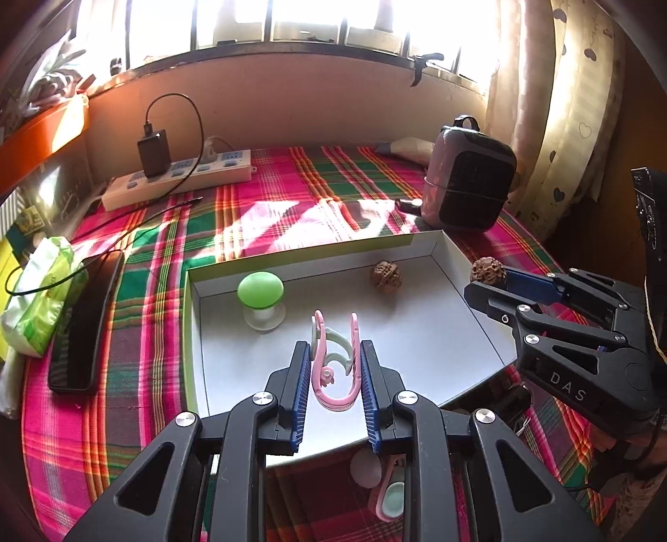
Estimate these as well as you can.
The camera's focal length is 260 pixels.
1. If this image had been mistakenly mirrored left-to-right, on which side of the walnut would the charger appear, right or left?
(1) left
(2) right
2
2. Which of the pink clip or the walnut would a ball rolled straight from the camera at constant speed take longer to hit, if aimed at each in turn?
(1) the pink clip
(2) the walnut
2
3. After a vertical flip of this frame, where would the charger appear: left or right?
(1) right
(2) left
2
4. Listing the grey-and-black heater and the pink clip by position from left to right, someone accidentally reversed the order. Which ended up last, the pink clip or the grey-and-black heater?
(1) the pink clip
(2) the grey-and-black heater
1
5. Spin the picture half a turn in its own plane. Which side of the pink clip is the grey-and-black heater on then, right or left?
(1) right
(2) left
2
